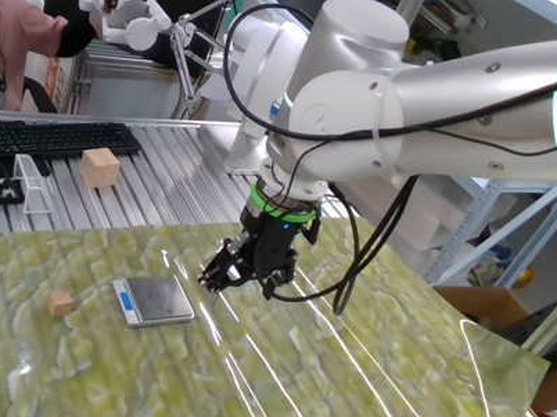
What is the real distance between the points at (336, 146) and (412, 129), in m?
0.07
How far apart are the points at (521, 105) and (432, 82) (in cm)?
7.3
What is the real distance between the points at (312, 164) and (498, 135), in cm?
16.8
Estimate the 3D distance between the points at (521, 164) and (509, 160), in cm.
0.8
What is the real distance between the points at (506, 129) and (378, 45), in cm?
21.1
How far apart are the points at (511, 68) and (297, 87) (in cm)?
29.6
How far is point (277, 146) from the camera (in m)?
0.75
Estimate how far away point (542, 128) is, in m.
0.41
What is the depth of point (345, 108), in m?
0.53
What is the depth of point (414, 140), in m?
0.49
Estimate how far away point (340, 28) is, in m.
0.65
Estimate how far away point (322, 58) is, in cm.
67.1
